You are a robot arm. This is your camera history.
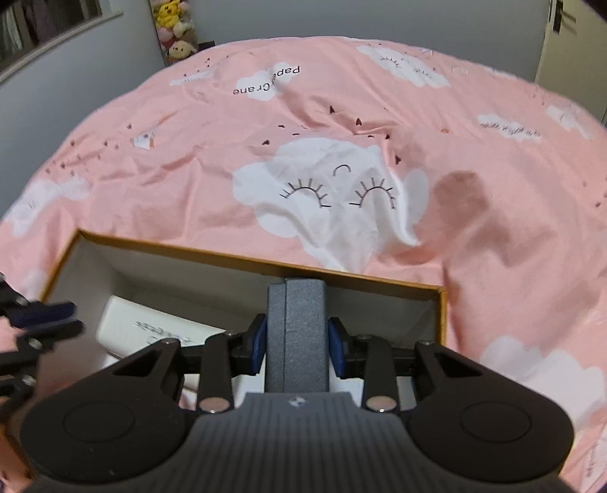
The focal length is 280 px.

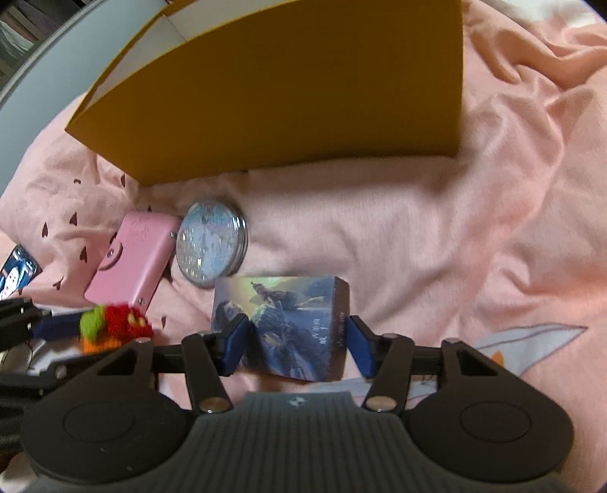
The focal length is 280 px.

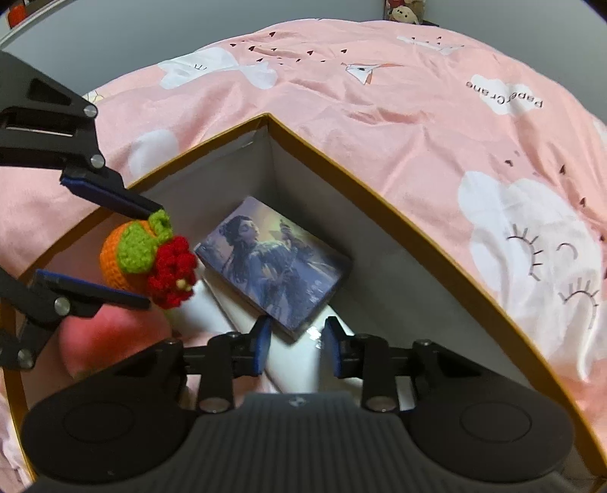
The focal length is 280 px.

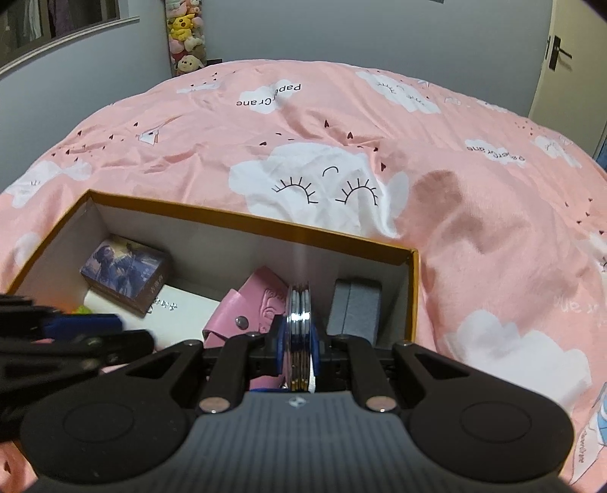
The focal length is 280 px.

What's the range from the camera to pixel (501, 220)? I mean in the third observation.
21.2 cm
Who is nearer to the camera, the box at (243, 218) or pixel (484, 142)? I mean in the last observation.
the box at (243, 218)
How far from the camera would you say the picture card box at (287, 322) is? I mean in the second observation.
13.1 cm
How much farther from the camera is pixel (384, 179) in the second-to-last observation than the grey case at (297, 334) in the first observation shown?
12.6 cm
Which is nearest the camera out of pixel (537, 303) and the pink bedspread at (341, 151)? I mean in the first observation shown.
pixel (537, 303)
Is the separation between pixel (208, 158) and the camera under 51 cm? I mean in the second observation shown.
yes
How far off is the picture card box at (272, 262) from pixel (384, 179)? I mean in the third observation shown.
14.4 cm
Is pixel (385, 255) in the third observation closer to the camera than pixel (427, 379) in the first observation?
no
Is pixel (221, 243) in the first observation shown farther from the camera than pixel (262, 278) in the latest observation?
yes
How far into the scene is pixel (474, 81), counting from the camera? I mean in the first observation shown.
60.2 cm
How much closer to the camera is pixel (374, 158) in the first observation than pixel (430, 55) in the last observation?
103.5 cm
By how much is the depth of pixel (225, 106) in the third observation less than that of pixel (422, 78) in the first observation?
24.9 cm
